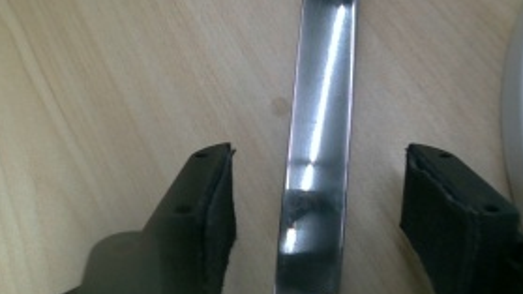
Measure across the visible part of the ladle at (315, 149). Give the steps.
True span ≈ 1.7 cm
Edges: (289, 147), (347, 152)
Apparent span = √((347 - 289)² + (152 - 147)²) = 58 px
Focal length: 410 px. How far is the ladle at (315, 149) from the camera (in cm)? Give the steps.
Depth = focal length · true span / apparent span = 410 · 1.7 / 58 = 12.0 cm
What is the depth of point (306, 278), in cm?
10.9
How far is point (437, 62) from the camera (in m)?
0.13
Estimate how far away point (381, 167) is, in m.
0.12
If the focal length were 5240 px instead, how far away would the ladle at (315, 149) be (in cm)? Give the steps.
Depth = focal length · true span / apparent span = 5240 · 1.7 / 58 = 153.6 cm
